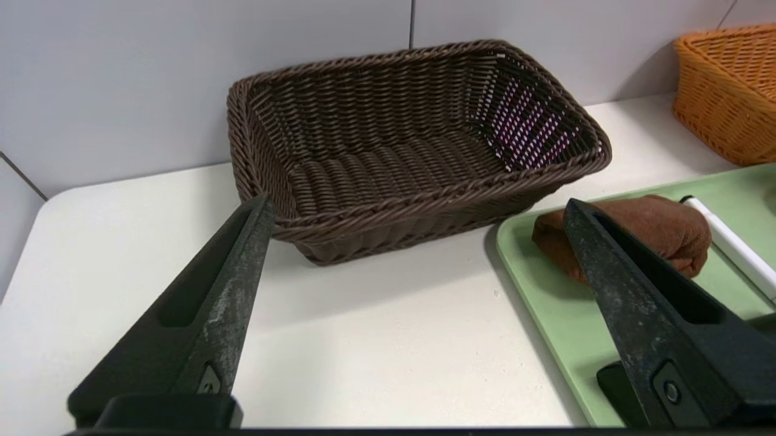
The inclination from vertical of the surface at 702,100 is 21 degrees.
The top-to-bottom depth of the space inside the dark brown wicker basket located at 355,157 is 3.7 inches.
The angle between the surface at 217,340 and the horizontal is 89 degrees.
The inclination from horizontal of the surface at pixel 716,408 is 87 degrees.
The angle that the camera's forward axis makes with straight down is 40 degrees.
